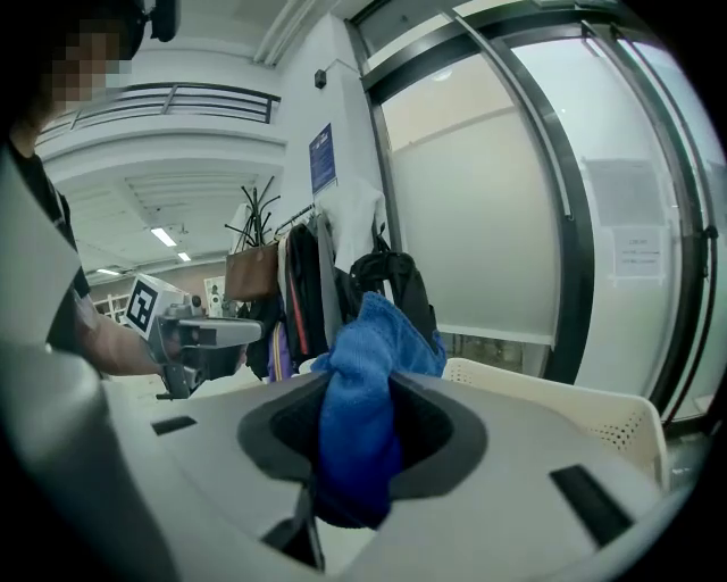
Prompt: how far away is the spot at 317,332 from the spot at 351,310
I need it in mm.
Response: Approximately 297 mm.

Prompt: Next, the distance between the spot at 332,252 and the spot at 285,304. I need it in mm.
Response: Approximately 397 mm.

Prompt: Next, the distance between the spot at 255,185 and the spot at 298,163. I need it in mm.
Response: Approximately 1404 mm.

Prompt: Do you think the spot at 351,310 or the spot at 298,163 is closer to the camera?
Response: The spot at 351,310.

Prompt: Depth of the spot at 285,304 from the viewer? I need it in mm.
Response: Approximately 871 mm.

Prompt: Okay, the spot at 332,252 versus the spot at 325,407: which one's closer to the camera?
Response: The spot at 325,407.

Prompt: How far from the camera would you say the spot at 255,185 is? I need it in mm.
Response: Approximately 2117 mm.

